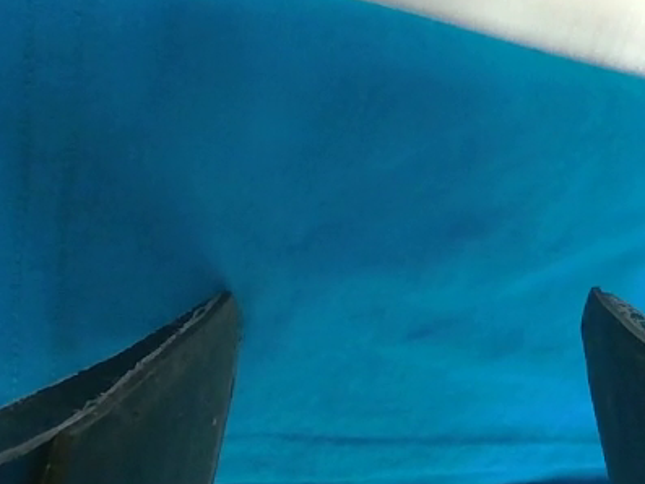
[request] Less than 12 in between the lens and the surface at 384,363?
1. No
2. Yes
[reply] 2.
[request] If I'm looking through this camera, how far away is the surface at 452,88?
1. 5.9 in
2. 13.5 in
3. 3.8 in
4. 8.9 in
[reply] 1.
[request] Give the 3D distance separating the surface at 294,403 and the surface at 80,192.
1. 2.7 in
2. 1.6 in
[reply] 1.
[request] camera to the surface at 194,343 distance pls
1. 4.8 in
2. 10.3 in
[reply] 1.
